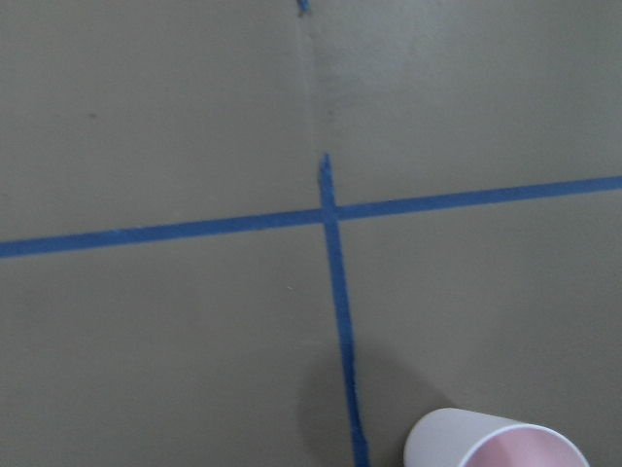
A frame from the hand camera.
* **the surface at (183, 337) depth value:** 28 centimeters
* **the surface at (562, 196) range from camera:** 33 centimeters
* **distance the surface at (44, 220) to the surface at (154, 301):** 8 centimeters
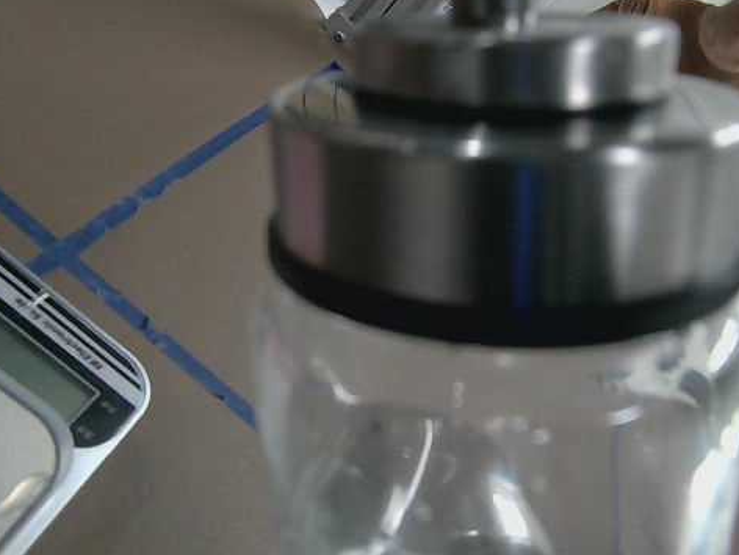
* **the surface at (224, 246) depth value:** 41 centimeters
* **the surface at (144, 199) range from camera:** 39 centimeters
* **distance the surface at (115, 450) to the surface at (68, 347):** 5 centimeters
